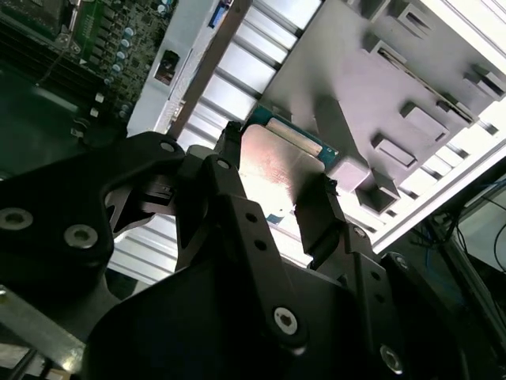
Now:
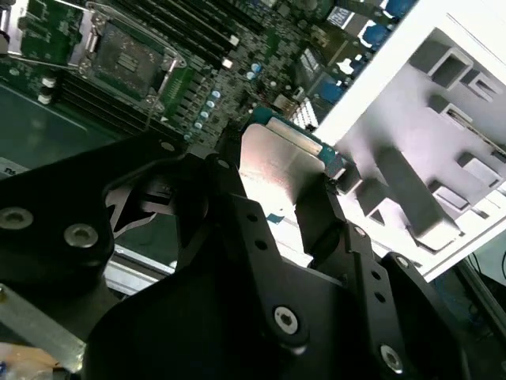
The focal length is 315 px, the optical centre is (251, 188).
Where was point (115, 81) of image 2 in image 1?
[23, 17]
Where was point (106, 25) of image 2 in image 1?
out of view
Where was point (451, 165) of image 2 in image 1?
[394, 116]
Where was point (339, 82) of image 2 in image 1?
out of view
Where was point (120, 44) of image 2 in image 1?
out of view
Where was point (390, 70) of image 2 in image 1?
out of view
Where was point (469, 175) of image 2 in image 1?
[413, 127]
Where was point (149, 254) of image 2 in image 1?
hidden
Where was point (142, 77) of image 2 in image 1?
[51, 12]
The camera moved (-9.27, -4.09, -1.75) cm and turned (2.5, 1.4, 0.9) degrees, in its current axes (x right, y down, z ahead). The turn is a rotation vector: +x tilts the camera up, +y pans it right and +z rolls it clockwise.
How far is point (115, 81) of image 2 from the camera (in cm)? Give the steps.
Same point in image 1: (23, 17)
Lens distortion: small
Without the rotation = (23, 17) rotated by (-2.5, -1.4, -0.9) degrees = (14, 35)
Parallax in x = 14 - 115 = -101 px
Pixels from centre = 14 - 251 = -237 px
Depth = (focal length * move right - pixels from centre * move ahead) / parallax = (315 * (-9.27) - (-237) * (-1.75)) / (-101) = (-2920.05 - 414.75) / (-101) = -3334.8 / (-101) = 33.0 cm
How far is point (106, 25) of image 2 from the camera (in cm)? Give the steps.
Same point in image 1: out of view, so can't triangulate
Estimated depth: about 29.5 cm
